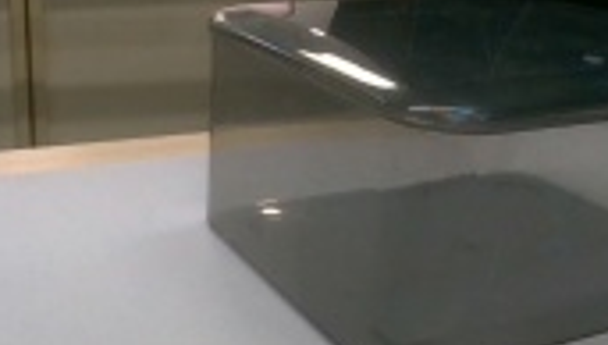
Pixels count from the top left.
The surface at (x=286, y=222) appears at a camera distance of 315 mm.
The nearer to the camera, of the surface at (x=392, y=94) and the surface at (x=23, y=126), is the surface at (x=392, y=94).
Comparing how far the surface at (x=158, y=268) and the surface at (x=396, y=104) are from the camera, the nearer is the surface at (x=396, y=104).
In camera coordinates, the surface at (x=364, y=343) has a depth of 278 mm.
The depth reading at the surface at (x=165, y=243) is 360 mm.
